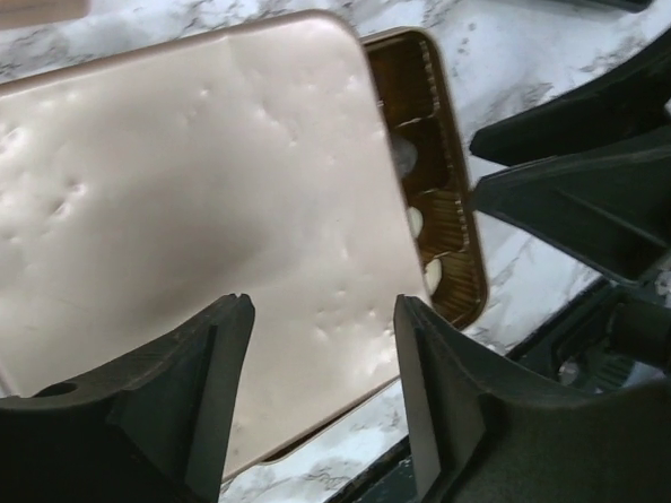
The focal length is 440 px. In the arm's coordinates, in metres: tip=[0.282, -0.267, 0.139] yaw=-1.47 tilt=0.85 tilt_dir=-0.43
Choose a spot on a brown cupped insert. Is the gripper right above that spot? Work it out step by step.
Brown cupped insert: at (406, 62)
Spot straight below the gripper: (261, 272)
Offset right in the picture ~ 0.087 m
Offset up in the picture ~ 0.102 m
Picture right, in the arm's axes = (cos(yaw), sin(yaw)) = (cos(-1.47), sin(-1.47)) = (0.101, -0.995)
Picture up, in the arm's axes = (-sin(yaw), cos(yaw)) = (0.995, 0.101)
Move = offset right * picture right + offset up * picture up = 0.087 * (0.101, -0.995) + 0.102 * (0.995, 0.101) = (0.110, -0.076) m
Target = tip + move = (0.282, -0.267) + (0.110, -0.076) = (0.392, -0.343) m
Length of the move = sqrt(0.110**2 + (-0.076)**2) = 0.134 m
Lined up (within 0.02 m)? 0.134 >= 0.02, so no
